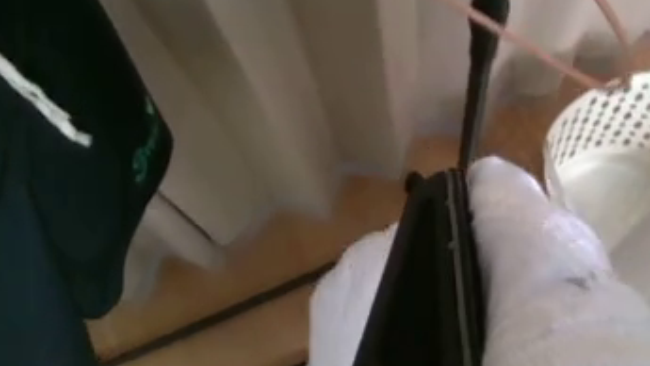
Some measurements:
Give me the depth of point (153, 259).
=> It's roughly 1.34 meters from the lens.
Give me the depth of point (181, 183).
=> It's roughly 1.05 meters from the lens.
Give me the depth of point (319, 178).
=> It's roughly 1.24 meters from the lens.
